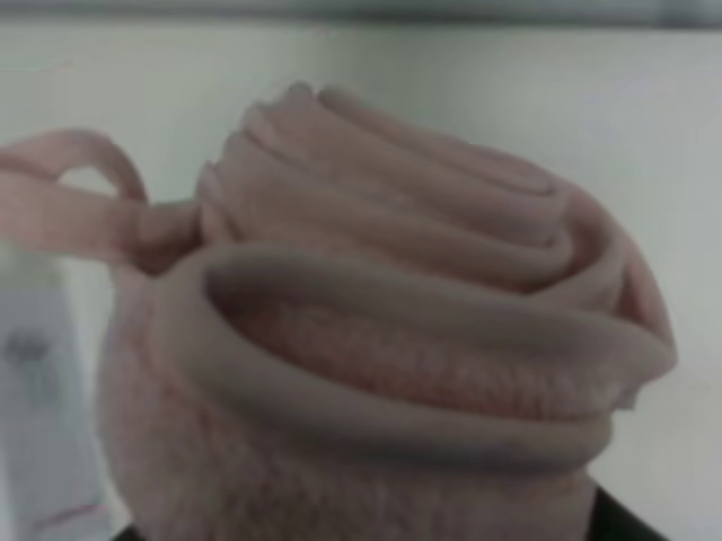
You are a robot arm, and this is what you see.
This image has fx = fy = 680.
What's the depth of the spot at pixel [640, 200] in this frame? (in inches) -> roughly 10.6 in
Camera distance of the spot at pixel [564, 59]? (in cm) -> roughly 29.0 cm
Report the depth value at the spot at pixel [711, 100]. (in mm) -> roughly 266 mm
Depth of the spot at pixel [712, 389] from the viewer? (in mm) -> roughly 247 mm
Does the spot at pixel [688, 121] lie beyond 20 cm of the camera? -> yes
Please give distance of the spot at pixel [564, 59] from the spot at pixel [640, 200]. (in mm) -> roughly 70 mm
